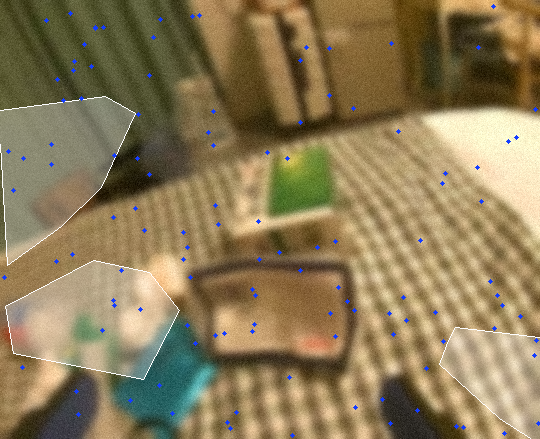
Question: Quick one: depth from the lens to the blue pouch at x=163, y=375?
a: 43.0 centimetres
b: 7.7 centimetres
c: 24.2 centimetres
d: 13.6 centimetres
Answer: c

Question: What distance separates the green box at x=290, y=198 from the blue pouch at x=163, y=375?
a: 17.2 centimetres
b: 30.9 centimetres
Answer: a

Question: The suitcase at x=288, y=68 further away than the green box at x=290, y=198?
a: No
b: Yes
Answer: b

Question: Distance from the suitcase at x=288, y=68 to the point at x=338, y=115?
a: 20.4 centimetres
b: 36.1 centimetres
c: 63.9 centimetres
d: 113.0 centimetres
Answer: b

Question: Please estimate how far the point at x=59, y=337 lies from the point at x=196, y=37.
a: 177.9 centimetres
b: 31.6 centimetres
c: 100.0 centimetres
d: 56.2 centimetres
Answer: a

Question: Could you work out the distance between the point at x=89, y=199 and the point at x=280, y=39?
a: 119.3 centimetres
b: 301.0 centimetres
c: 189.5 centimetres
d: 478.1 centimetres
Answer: a

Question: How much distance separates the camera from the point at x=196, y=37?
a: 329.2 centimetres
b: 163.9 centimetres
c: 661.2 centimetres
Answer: b

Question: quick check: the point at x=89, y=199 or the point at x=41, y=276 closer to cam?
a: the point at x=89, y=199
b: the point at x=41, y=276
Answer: b

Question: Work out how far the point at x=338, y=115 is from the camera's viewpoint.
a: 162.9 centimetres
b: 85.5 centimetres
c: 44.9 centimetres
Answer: a

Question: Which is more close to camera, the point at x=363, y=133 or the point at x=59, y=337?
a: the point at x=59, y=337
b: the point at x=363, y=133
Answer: a

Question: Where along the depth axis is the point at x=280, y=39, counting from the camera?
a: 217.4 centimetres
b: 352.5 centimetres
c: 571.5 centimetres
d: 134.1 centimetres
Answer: d

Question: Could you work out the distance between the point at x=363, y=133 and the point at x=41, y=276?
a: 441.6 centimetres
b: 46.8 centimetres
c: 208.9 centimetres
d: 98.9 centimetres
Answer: b

